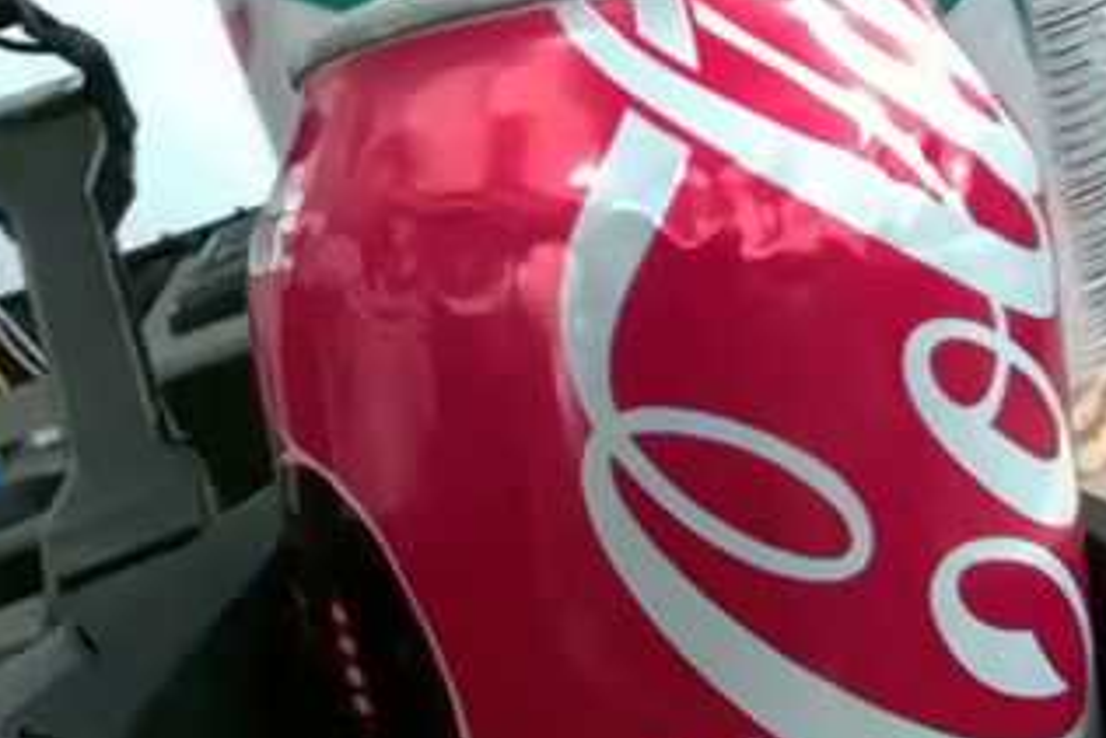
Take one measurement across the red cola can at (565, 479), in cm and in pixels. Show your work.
Physical span ≈ 5.6 cm
Endpoints: (287, 507), (1064, 431)
Span in pixels = sqrt((1064 - 287)^2 + (507 - 431)^2) = 781 px
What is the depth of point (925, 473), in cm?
7.3
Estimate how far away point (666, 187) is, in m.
0.073
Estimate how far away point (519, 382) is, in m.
0.071
